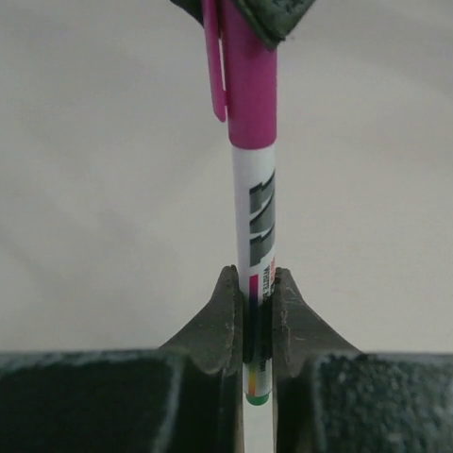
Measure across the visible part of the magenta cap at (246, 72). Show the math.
Real size ≈ 1.3 cm
Edge pixels: (210, 77), (275, 69)
Apparent size = √((275 − 210)² + (77 − 69)²) = 65 px
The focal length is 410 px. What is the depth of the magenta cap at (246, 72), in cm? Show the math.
Depth = focal length × real size / apparent size = 410 × 1.3 / 65 = 8.2 cm
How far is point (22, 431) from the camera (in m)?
0.031
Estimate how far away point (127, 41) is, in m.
0.380
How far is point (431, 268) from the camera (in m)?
0.254
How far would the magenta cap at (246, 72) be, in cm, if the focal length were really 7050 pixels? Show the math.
Depth = focal length × real size / apparent size = 7050 × 1.3 / 65 = 141.0 cm
